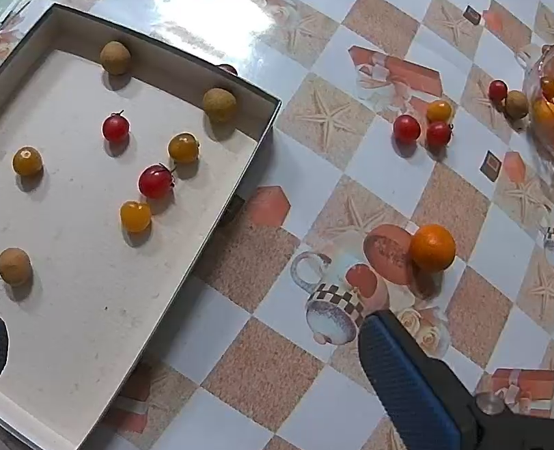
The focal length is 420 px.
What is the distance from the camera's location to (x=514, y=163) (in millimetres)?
357

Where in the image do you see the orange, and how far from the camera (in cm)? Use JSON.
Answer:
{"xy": [431, 248], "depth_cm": 29.4}

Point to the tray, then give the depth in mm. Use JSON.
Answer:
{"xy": [76, 437], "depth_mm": 242}

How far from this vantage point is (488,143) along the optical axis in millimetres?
355

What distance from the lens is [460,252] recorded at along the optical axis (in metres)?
0.328

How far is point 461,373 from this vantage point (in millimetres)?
309

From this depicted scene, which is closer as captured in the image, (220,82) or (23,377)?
(23,377)

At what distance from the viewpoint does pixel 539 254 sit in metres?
0.344

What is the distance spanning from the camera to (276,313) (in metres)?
0.294

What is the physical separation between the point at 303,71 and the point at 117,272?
21.8 cm

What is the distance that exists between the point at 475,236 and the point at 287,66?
0.705ft

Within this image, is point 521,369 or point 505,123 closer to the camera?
point 521,369

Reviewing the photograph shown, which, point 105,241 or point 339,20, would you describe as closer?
point 105,241

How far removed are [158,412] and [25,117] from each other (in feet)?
0.818

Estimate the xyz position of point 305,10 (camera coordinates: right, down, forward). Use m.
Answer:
(0.033, -0.193, 0.349)

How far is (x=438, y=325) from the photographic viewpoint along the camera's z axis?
31.3 centimetres

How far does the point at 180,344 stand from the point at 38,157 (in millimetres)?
169

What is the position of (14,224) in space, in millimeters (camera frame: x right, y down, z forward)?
(-188, 2, 263)

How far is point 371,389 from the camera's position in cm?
29.4

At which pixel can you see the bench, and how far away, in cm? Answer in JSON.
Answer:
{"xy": [329, 16], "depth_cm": 35.3}
